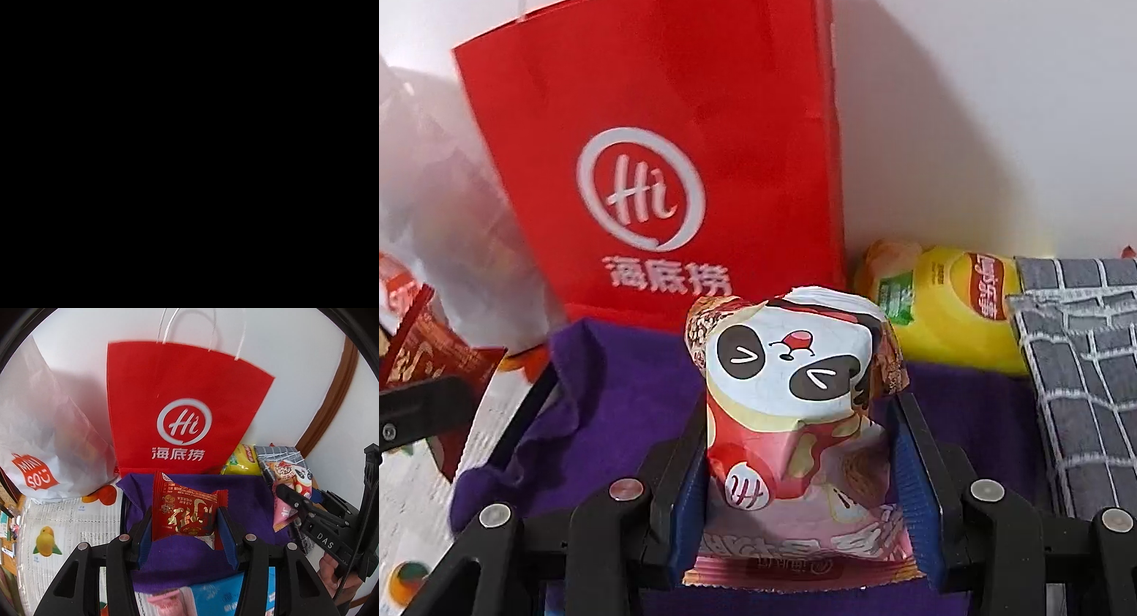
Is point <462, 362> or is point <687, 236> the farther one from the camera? Point <687, 236>.
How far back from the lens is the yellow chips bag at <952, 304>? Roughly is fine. 302 mm.
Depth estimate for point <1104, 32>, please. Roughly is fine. 201 mm.
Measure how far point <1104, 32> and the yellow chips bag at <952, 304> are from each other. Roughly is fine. 238 mm.
